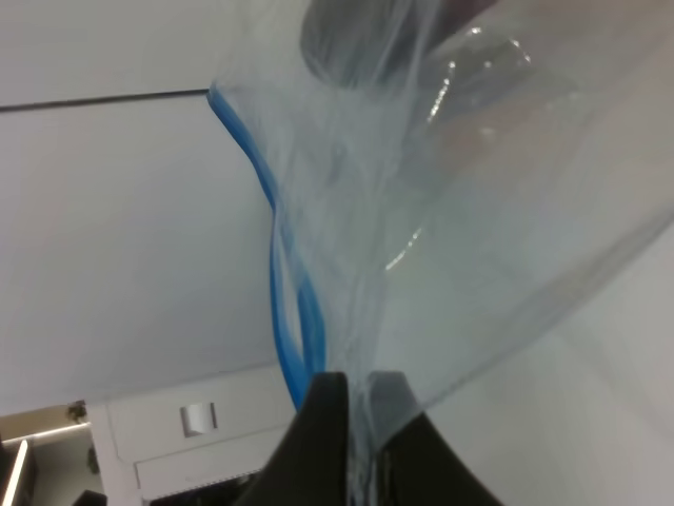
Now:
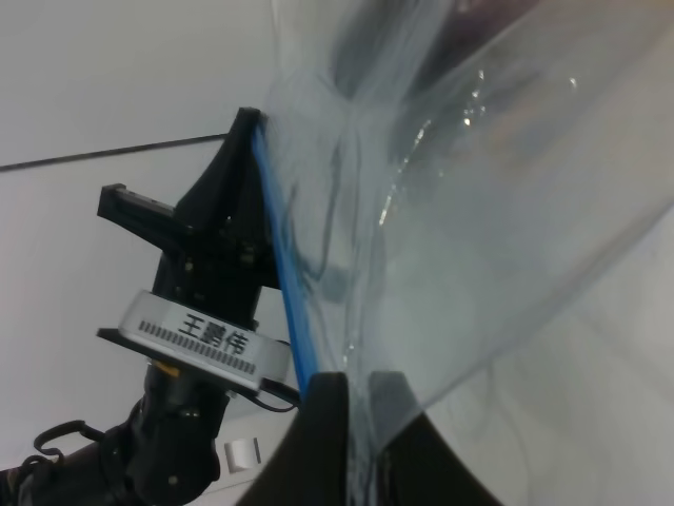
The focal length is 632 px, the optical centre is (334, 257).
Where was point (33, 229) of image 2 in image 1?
out of view
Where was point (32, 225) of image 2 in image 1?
out of view
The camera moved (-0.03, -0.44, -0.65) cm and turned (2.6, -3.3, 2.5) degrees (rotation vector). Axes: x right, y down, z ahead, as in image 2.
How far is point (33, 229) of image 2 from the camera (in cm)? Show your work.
In image 1: out of view, so can't triangulate
Estimated depth ~ 56.5 cm
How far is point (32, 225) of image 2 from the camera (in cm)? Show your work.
In image 1: out of view, so can't triangulate
Estimated depth ~ 56.4 cm
